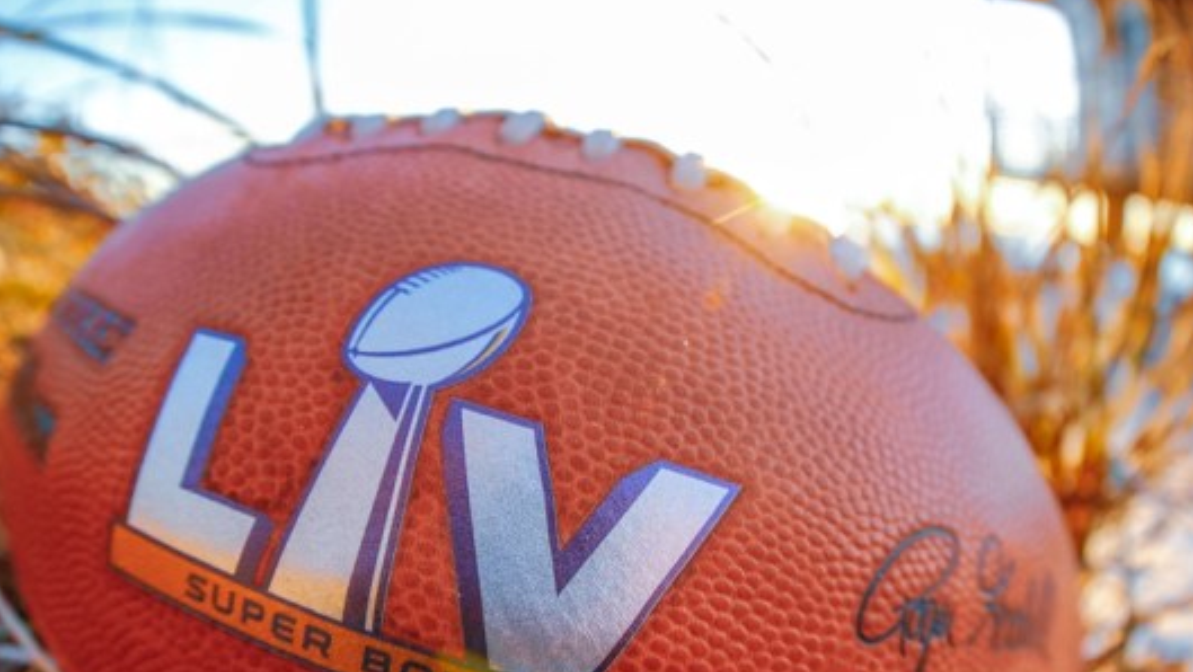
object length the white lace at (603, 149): 14.3cm
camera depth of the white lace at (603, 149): 29.7cm
